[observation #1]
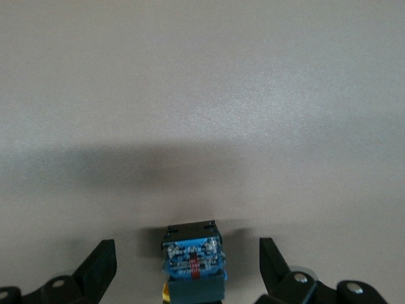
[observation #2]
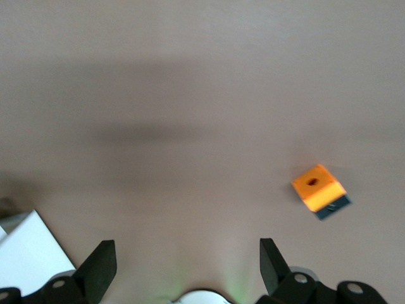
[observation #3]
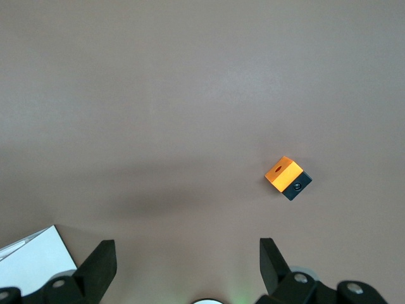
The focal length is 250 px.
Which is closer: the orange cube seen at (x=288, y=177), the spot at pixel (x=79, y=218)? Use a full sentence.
In the comparison between the orange cube seen at (x=288, y=177) and the spot at pixel (x=79, y=218), the closer to the camera is the orange cube seen at (x=288, y=177).

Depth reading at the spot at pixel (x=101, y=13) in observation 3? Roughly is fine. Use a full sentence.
The z-distance from the camera to the spot at pixel (x=101, y=13) in observation 3 is 59 cm.

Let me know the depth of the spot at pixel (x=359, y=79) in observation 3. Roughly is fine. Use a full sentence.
Relative to the camera, the spot at pixel (x=359, y=79) in observation 3 sits at a depth of 59 cm.

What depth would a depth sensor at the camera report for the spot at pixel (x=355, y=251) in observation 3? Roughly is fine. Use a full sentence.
From the lens, the spot at pixel (x=355, y=251) in observation 3 is about 66 cm away.

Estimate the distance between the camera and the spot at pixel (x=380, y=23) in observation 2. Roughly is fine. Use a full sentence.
The spot at pixel (x=380, y=23) in observation 2 sits 41 cm from the camera.

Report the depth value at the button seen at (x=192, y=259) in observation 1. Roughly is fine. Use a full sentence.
The distance between the camera and the button seen at (x=192, y=259) in observation 1 comes out to 14 cm.

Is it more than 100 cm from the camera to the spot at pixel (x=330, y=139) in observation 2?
No.

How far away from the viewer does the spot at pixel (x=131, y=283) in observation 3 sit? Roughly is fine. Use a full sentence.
The spot at pixel (x=131, y=283) in observation 3 appears at a camera distance of 69 cm.

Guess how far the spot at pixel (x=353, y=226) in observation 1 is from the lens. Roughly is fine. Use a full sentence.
From where the picture was taken, the spot at pixel (x=353, y=226) in observation 1 is about 16 cm away.

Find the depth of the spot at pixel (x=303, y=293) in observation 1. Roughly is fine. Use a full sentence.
The distance between the lens and the spot at pixel (x=303, y=293) in observation 1 is 9 cm.

